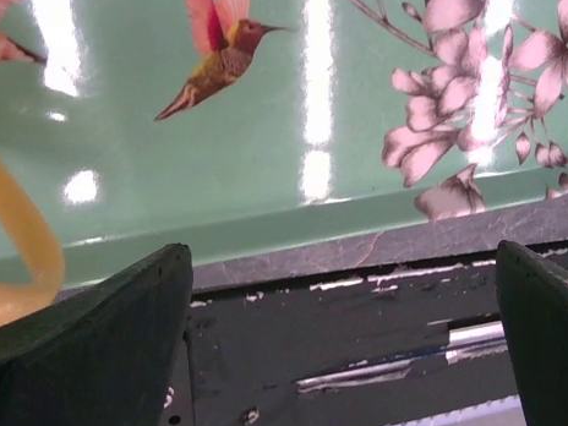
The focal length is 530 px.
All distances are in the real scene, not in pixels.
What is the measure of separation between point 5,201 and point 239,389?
16.6cm

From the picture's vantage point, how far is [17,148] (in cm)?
21.9

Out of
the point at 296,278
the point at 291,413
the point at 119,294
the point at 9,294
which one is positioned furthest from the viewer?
the point at 291,413

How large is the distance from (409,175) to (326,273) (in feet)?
0.23

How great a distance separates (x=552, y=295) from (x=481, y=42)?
0.573ft

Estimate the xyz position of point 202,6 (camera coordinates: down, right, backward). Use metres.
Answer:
(-0.081, -0.032, -0.209)

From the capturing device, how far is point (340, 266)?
28.4cm

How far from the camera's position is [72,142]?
8.77 inches

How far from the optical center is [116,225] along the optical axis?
0.797 feet

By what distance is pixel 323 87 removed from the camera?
0.23m

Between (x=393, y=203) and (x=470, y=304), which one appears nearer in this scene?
(x=393, y=203)

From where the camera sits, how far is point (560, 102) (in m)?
0.27

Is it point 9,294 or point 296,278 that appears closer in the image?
point 9,294

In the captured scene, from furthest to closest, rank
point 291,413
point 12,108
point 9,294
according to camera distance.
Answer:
point 291,413 > point 12,108 > point 9,294

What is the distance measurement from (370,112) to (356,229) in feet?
0.19

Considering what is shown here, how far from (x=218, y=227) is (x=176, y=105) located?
60 mm

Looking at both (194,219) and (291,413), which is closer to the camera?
(194,219)

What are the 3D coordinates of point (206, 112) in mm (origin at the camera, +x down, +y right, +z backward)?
(-43, -32, -228)

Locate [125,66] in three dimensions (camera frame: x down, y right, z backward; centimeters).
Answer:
(-5.8, -6.2, -21.4)

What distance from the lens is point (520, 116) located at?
0.26m

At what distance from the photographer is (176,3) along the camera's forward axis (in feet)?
0.68

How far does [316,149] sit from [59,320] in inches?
6.58

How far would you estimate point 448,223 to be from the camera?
0.29 meters
